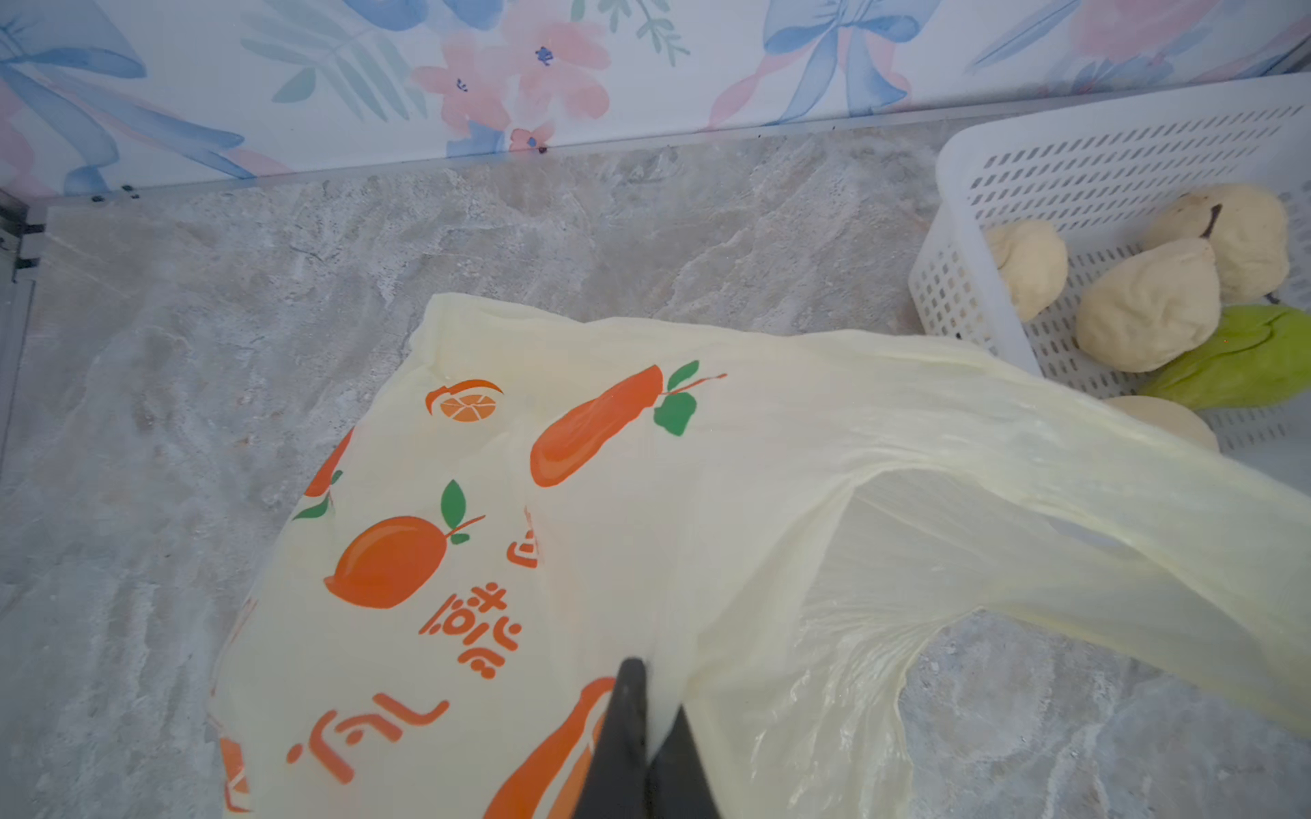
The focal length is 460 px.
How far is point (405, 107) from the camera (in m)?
0.359
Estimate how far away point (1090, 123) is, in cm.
29.4
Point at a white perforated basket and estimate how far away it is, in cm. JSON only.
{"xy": [1086, 166], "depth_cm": 32.4}
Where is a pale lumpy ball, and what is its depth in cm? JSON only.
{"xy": [1149, 311], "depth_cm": 31.4}
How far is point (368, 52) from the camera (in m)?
0.321
